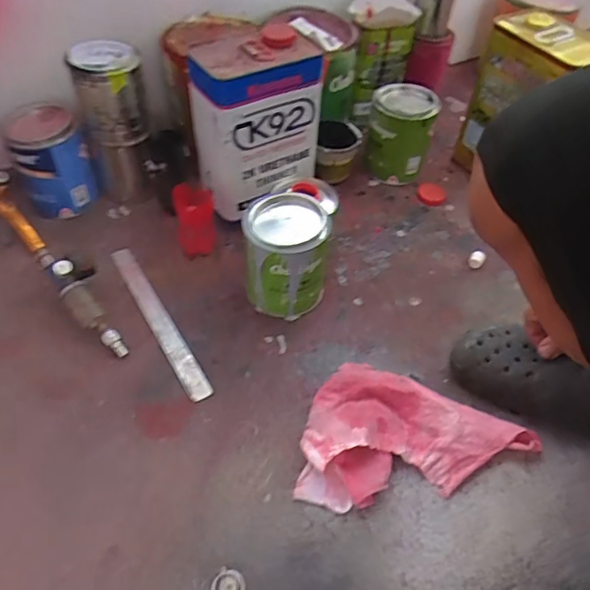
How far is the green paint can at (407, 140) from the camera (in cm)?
90.1
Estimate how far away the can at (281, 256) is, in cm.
69.9
